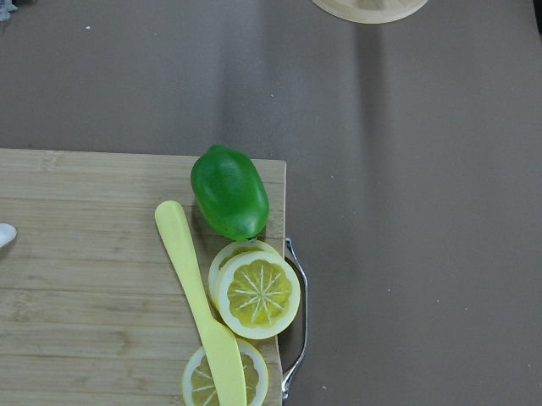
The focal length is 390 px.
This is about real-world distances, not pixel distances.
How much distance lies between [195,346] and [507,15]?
41.8 cm

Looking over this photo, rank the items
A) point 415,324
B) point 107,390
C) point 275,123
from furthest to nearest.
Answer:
1. point 275,123
2. point 415,324
3. point 107,390

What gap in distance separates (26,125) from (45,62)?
63 mm

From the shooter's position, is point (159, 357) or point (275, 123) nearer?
point (159, 357)

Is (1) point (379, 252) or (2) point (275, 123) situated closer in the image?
(1) point (379, 252)

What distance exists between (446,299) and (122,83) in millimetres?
328

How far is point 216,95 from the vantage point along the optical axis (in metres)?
0.35

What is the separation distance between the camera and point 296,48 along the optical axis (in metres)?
0.36

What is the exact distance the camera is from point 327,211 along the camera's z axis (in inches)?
12.70

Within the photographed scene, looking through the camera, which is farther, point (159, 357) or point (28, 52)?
point (28, 52)

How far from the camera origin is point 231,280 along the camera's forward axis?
0.28 meters

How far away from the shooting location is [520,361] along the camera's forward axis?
0.30 meters

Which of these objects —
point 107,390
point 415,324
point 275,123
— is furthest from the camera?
point 275,123

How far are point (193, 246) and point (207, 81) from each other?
15.4cm

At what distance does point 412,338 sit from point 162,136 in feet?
0.85

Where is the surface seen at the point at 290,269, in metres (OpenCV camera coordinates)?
(0.013, 0.048, 0.278)

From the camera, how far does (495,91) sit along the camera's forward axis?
1.180ft

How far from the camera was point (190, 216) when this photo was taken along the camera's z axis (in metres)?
0.30

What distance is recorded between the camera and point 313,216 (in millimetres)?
321

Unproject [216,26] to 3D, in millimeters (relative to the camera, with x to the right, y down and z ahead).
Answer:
(-52, -164, 367)

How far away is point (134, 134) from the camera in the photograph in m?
0.33

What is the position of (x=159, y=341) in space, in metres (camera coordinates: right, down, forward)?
(-0.080, 0.099, 0.277)

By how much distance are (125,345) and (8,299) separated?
93 mm
